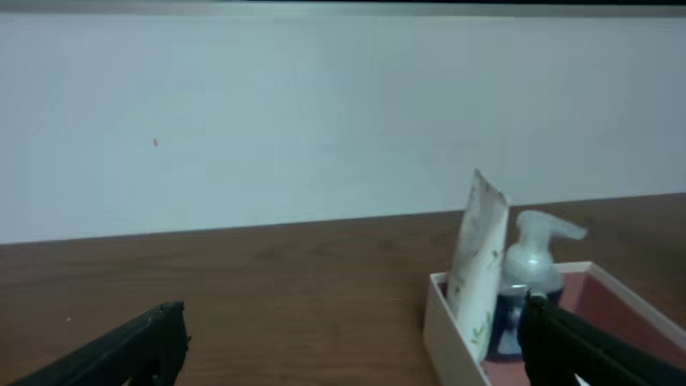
**Need to know the nearer one: pixel (49, 343) or pixel (354, 46).**
Pixel (49, 343)

**Not the pixel distance, the real one: how far is pixel (455, 95) from pixel (354, 46)? Round it.**
Roughly 20 cm

**Am I right that pixel (177, 108) is closer to the camera than pixel (434, 222), or not? Write 1 for yes and 0 for no.**
1

**Taking depth into account, what's the distance between pixel (561, 238) and pixel (359, 103)? Round it.**
Roughly 42 cm

**Pixel (561, 238) is how far from the camera? Round it.**
Roughly 61 cm

**Give the depth of pixel (455, 95) relative to the camera. Round it.**
Roughly 61 cm

